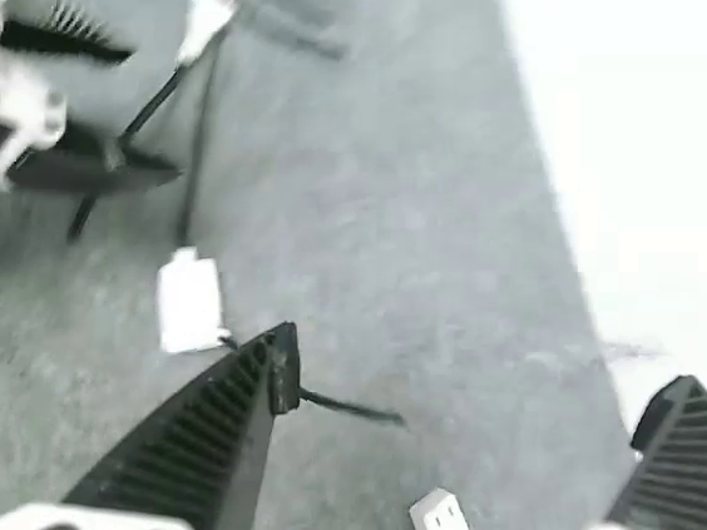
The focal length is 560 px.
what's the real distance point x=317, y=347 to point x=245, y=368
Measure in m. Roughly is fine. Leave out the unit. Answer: 0.25
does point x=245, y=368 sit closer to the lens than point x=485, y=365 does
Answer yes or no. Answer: Yes
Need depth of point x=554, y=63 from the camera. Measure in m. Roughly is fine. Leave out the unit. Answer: 0.52
